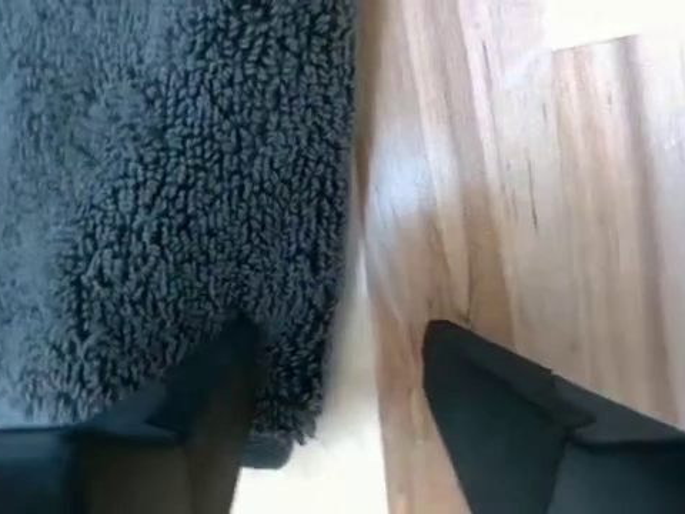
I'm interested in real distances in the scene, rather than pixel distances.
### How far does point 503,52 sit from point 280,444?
4 inches

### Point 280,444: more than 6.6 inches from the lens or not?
No

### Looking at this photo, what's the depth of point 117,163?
4 inches

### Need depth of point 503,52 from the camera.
3 inches

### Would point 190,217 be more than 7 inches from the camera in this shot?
No

